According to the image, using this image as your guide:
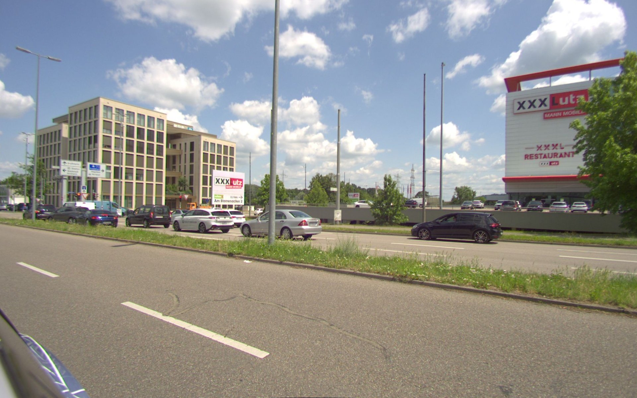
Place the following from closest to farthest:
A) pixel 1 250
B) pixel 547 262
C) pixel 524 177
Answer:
pixel 547 262, pixel 1 250, pixel 524 177

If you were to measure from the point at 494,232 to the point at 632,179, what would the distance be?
29.3 feet

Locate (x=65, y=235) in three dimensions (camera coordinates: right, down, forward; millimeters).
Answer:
(-12044, 1781, 16043)

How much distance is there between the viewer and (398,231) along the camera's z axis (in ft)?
67.5

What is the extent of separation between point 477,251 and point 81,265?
1192 cm

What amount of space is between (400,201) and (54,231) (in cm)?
2241

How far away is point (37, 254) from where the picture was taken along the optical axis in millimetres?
10141

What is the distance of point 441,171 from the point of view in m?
29.4

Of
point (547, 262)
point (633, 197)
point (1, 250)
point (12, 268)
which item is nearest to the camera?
point (12, 268)

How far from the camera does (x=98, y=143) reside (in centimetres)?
7842

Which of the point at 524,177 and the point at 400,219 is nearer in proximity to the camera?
the point at 400,219

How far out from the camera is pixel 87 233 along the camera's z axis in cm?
1541

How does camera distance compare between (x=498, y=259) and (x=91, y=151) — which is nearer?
(x=498, y=259)

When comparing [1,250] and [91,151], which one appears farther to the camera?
[91,151]

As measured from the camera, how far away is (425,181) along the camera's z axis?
81.1ft

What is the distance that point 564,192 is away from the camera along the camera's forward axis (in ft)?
217

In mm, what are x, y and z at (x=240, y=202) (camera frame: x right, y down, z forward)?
(-9843, 657, 44473)

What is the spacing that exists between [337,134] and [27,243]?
21632mm

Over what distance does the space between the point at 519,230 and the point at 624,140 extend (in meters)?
7.67

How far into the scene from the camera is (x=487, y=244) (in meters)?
14.6

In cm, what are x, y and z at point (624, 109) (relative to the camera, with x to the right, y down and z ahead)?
(1662, -459, 1771)

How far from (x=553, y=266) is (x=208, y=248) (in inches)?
365

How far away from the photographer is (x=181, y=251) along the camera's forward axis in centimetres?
1021
